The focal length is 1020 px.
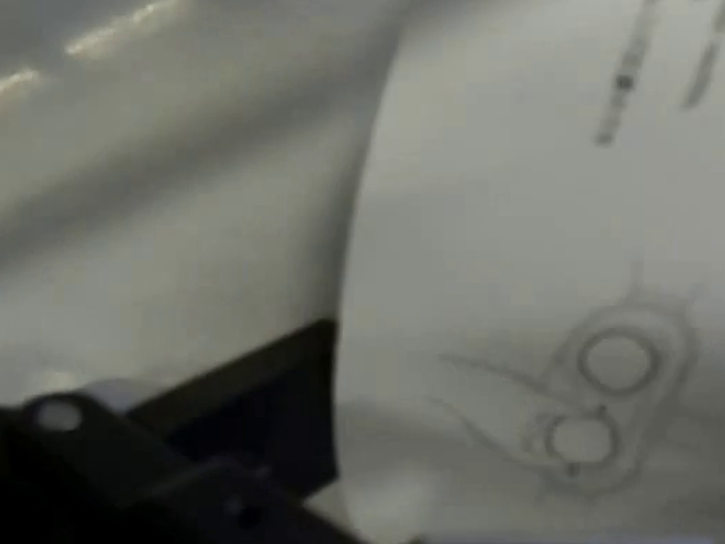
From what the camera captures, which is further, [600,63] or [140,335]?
[140,335]

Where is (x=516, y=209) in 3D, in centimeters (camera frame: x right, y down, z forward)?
(1.7, -0.7, 11.9)

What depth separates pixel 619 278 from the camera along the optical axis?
0.120m

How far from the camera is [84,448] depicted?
0.112 m

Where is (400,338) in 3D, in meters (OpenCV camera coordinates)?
(0.004, 0.008, 0.126)

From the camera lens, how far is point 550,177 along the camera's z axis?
0.117 metres

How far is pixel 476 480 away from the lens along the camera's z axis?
0.131 meters

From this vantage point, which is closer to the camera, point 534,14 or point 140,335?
point 534,14

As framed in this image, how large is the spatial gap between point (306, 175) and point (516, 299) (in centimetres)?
3.1

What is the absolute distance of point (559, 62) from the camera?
11.3cm

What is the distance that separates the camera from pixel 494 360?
12.5 centimetres

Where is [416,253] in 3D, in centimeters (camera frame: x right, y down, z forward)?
(0.6, -0.2, 12.2)

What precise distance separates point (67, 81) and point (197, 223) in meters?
0.025

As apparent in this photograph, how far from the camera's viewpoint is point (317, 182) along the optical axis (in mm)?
132

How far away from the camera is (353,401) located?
0.130 m

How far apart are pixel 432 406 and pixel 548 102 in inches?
1.55

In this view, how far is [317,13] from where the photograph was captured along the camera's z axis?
0.401 ft

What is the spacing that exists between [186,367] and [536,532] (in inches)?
1.91

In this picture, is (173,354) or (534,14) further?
(173,354)
